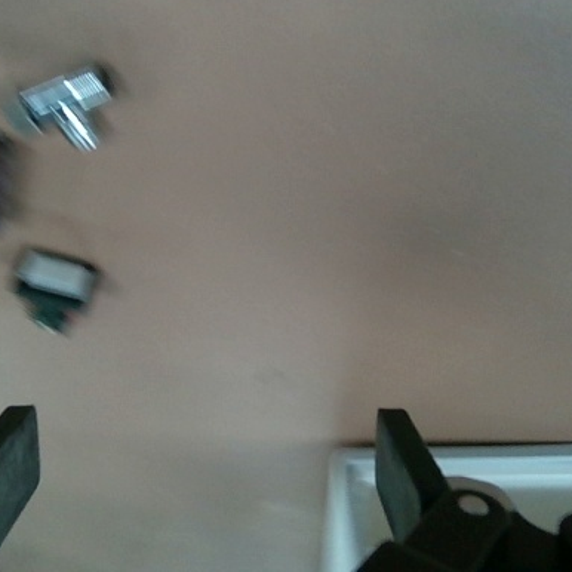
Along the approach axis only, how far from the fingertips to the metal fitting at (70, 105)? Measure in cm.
15.5 centimetres
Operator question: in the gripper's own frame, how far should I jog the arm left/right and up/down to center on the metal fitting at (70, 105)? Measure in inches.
Left 3.3 inches and up 4.4 inches
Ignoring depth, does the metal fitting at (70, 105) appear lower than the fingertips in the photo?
No
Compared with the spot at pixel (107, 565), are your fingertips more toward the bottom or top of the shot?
Top
